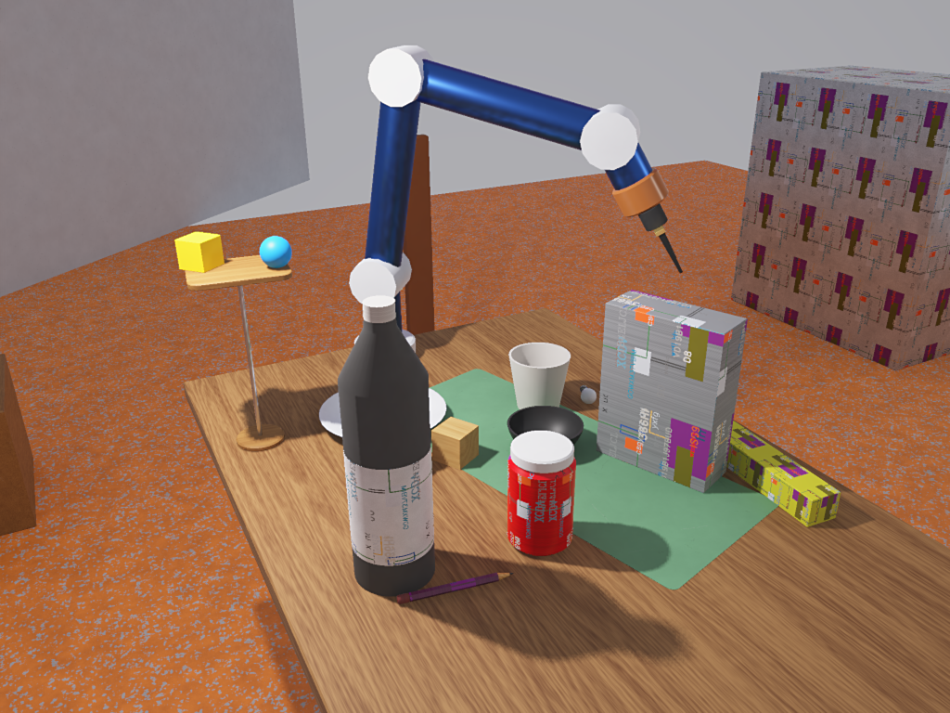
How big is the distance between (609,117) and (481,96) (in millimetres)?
184

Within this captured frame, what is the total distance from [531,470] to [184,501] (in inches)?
72.03

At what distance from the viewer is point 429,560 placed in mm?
853

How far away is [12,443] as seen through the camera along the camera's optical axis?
2178mm

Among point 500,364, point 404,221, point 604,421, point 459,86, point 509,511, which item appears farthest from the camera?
point 500,364

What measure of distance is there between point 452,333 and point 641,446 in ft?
1.721

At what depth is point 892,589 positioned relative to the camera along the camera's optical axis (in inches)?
33.30

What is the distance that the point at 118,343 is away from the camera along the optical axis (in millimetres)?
3470

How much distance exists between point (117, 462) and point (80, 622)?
29.36 inches

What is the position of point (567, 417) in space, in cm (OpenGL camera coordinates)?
(12.9, -8.5, -112.8)

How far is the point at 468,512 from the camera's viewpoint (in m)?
0.977

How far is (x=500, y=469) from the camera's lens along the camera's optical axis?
3.482ft

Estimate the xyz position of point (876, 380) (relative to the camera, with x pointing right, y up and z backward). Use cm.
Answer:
(153.6, -9.1, -310.0)

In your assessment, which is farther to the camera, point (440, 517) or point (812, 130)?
point (812, 130)

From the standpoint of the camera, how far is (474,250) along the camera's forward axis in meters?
4.658

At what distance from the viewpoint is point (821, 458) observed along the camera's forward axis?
259.5 cm

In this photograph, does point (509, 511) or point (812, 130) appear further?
point (812, 130)
